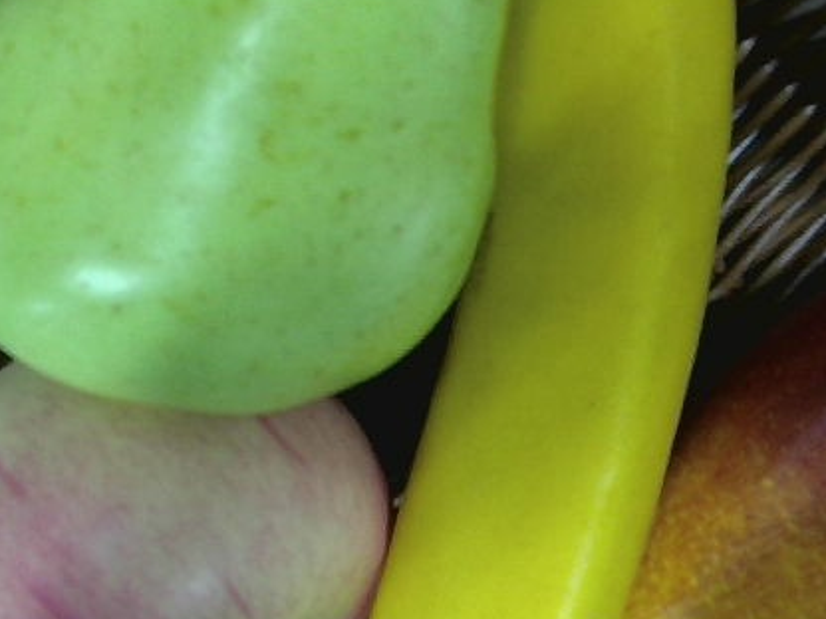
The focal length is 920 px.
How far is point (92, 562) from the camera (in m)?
0.125
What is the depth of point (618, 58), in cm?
11.5
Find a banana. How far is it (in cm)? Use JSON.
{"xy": [543, 455], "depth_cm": 12.9}
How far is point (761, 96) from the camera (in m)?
0.165
